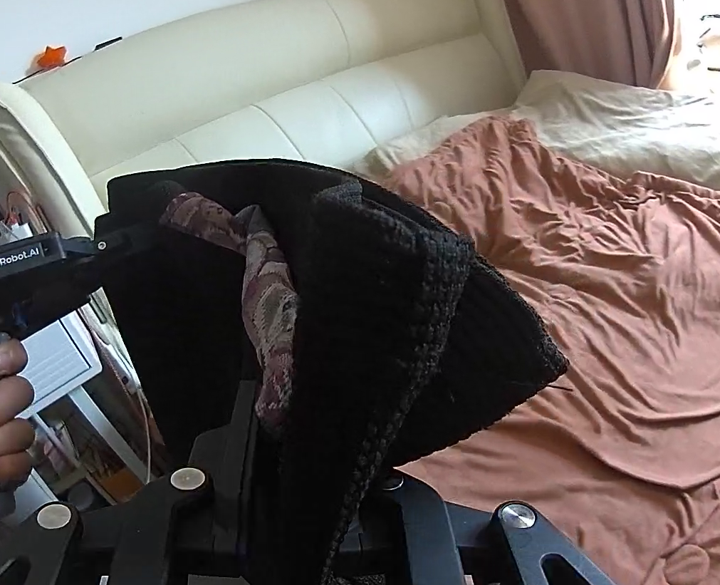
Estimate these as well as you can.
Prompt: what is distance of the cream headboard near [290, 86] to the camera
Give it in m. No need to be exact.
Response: 1.15 m.

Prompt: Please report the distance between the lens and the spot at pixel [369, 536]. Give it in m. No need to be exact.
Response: 0.07 m.

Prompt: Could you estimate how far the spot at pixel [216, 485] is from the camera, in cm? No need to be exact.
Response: 8 cm.

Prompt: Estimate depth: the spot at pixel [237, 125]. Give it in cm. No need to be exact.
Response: 103 cm.

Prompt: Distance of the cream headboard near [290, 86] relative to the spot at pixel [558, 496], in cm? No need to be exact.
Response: 114 cm.

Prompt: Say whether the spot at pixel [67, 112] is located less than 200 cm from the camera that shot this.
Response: Yes.

